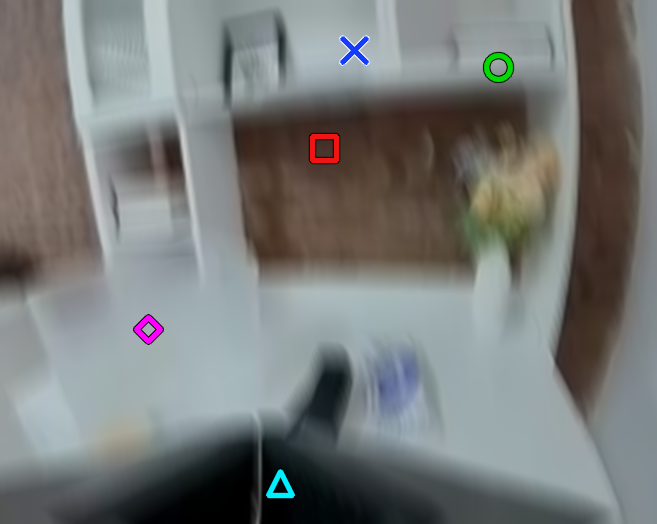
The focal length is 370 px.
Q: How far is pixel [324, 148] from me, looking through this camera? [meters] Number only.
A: 0.939
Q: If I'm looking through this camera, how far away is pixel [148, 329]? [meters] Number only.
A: 0.479
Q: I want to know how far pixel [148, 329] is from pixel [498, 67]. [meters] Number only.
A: 0.674
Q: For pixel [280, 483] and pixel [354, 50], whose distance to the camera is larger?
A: pixel [354, 50]
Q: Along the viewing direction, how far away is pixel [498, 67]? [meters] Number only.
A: 0.546
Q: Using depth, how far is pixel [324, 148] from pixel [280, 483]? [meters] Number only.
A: 0.918
